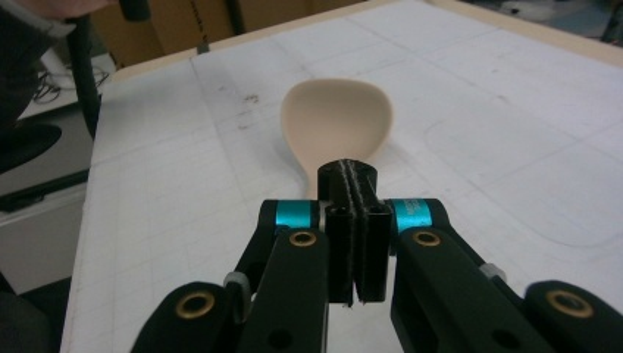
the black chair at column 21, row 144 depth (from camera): 328 mm
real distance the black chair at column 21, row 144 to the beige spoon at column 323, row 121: 320 mm
